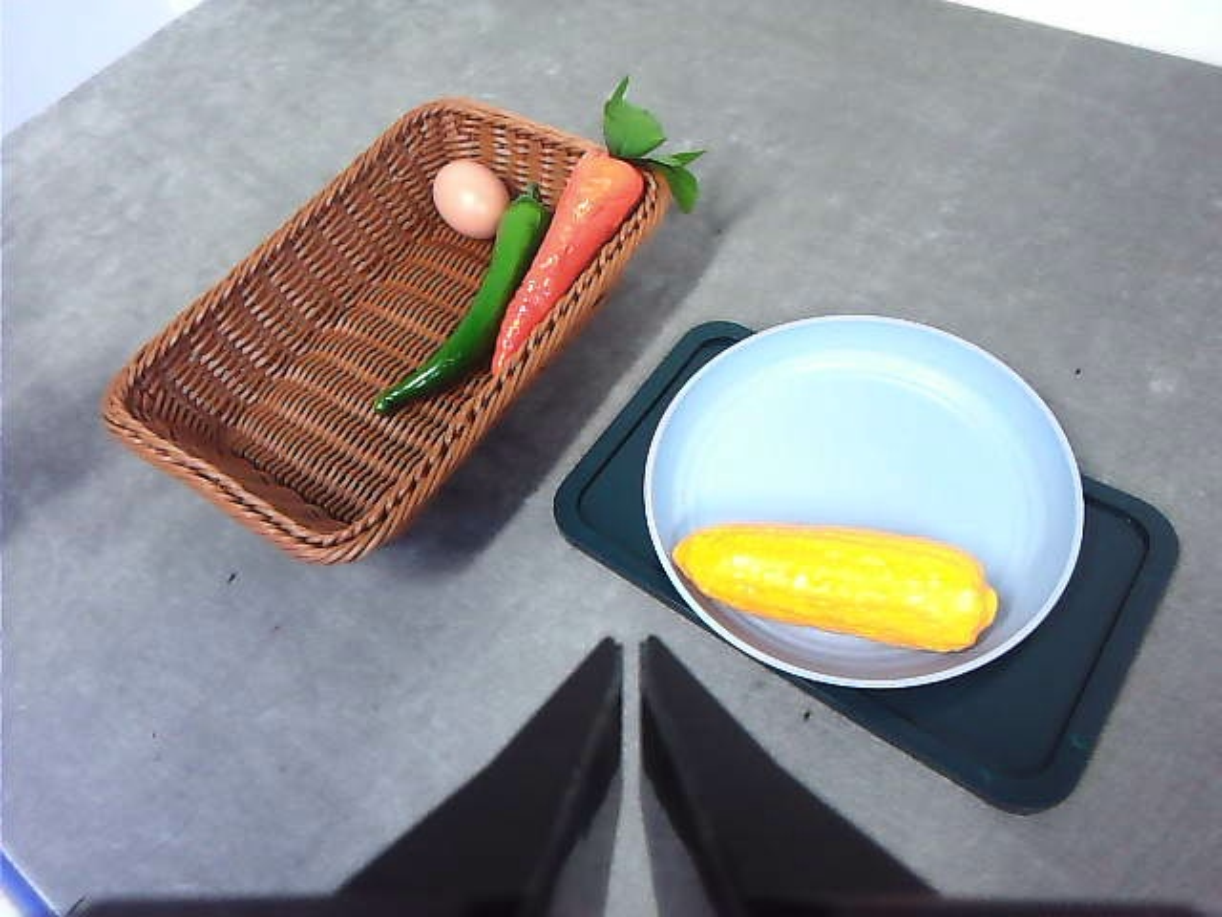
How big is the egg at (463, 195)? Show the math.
Real span ≈ 4.9 cm
Edge pixels: (433, 182), (503, 213)
Span in pixels = sqrt((503 - 433)^2 + (213 - 182)^2) = 77 px
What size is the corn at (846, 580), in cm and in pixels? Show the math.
Real span ≈ 13.6 cm
Edge pixels: (675, 552), (995, 606)
Span in pixels = sqrt((995 - 675)^2 + (606 - 552)^2) = 325 px
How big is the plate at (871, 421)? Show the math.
Real span ≈ 19.5 cm
Edge pixels: (646, 501), (1083, 501)
Span in pixels = 1083 - 646 = 437 px
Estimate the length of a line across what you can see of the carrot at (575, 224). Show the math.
Real span ≈ 11.2 cm
Edge pixels: (502, 323), (623, 161)
Span in pixels = sqrt((623 - 502)^2 + (323 - 161)^2) = 202 px
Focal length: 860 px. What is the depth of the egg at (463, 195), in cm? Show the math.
Depth = focal length * real span / span in pixels = 860 * 4.9 / 77 = 54.7 cm
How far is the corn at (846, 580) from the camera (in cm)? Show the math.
Depth = focal length * real span / span in pixels = 860 * 13.6 / 325 = 36.0 cm
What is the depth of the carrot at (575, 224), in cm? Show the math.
Depth = focal length * real span / span in pixels = 860 * 11.2 / 202 = 47.7 cm
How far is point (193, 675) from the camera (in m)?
0.429
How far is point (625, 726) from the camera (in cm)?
10.9
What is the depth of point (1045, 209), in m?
0.522
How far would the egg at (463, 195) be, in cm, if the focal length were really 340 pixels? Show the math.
Depth = focal length * real span / span in pixels = 340 * 4.9 / 77 = 21.6 cm
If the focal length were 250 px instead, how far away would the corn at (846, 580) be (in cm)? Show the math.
Depth = focal length * real span / span in pixels = 250 * 13.6 / 325 = 10.5 cm
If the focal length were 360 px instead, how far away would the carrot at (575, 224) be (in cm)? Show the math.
Depth = focal length * real span / span in pixels = 360 * 11.2 / 202 = 20.0 cm
